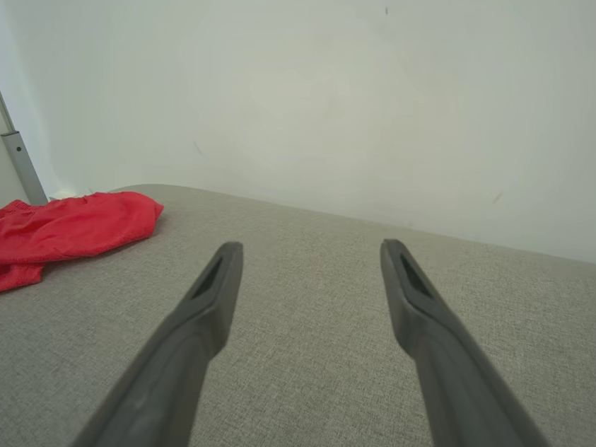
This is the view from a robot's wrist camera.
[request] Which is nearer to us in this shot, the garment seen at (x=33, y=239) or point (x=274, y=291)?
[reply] Point (x=274, y=291).
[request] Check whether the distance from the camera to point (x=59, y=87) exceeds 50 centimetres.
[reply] Yes.
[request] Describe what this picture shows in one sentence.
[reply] Two dark gripper fingers reach over a grey textured surface in front of a pale wall, with a crumpled red cloth lying at the left.
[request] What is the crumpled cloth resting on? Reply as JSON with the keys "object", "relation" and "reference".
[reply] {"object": "crumpled cloth", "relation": "on", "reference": "grey surface"}
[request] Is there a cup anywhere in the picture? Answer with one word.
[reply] No
